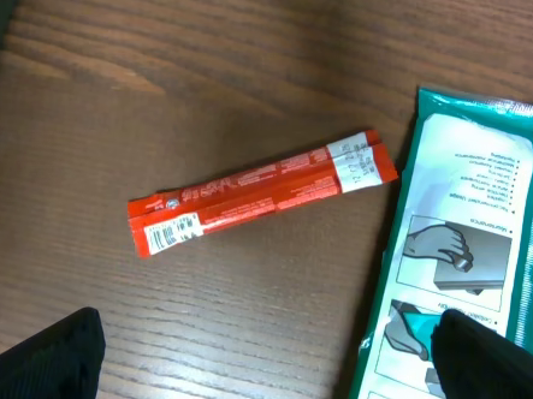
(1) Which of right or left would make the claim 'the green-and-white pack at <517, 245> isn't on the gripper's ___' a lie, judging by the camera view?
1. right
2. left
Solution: 1.
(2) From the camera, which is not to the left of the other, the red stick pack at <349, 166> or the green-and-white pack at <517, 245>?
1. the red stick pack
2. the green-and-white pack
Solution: 2.
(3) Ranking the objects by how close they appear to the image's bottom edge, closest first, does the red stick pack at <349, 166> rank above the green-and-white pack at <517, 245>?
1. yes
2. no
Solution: 2.
